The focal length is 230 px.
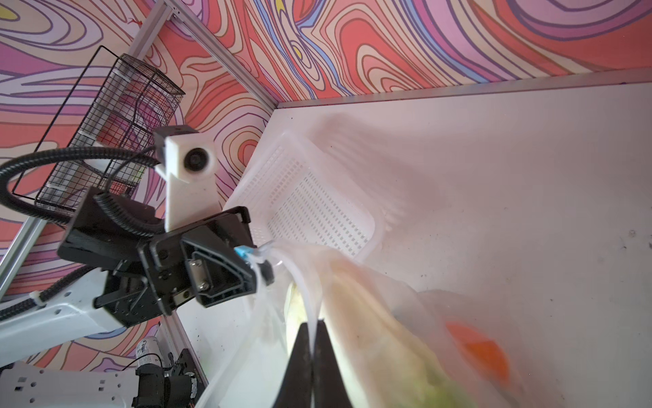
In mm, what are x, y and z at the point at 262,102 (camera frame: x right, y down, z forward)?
(-179, -336, 813)

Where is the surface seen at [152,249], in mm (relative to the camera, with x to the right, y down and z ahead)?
(-127, 34, 181)

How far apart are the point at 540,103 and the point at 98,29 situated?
0.882m

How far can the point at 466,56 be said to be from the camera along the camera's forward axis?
38.4 cm

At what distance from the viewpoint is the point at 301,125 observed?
67.5cm

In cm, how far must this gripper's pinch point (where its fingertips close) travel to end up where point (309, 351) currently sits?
2.1

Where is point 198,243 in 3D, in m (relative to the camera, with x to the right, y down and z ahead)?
(-0.090, 0.030, 0.180)

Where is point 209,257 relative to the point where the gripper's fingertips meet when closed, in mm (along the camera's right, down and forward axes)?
(-81, -10, 87)

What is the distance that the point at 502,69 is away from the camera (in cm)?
37.2

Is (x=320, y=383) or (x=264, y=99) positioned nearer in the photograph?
(x=320, y=383)

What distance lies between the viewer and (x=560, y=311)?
0.798 feet

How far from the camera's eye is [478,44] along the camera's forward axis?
1.184 ft

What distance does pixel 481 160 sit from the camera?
0.346 meters

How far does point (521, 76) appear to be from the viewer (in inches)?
14.48

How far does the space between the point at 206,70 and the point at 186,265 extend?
0.693 meters

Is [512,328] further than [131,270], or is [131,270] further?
[512,328]

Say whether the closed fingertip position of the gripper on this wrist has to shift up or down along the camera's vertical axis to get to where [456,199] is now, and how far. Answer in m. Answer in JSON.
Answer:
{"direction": "up", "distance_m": 0.056}

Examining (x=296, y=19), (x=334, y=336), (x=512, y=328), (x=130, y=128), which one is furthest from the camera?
(x=130, y=128)

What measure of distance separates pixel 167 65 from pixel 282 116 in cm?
33.7

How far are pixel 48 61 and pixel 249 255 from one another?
68.9cm

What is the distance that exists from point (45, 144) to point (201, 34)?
0.452 m

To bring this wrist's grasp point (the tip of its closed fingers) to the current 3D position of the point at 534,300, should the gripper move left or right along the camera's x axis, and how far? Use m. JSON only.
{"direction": "right", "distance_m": 0.252}

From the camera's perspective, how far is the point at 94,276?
0.850ft

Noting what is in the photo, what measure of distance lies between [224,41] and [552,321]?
88.2 centimetres

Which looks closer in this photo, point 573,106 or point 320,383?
point 320,383

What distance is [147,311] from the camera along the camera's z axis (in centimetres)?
27.1

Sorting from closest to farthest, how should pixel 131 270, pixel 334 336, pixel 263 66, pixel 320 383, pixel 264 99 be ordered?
1. pixel 320 383
2. pixel 334 336
3. pixel 131 270
4. pixel 263 66
5. pixel 264 99
